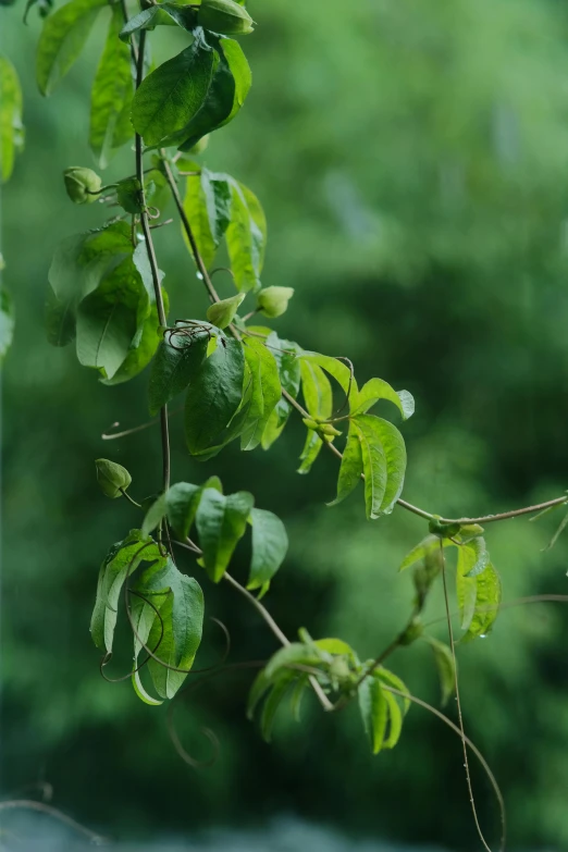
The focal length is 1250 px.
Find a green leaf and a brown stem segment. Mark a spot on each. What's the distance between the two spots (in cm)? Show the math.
Green leaf: pixel (174, 627), depth ≈ 59.0 cm
Brown stem segment: pixel (151, 258), depth ≈ 62.3 cm
Offset across the image ≈ 17.9 cm
Depth offset = 62.3 - 59.0 = 3.3 cm
Total distance = sqrt(offset across the image^2 + depth offset^2) = sqrt(17.9^2 + 3.3^2) = 18.2 cm
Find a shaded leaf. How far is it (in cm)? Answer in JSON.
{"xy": [213, 396], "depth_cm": 57.0}
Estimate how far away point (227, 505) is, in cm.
52.3
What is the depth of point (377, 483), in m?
0.593
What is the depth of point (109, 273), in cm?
64.1
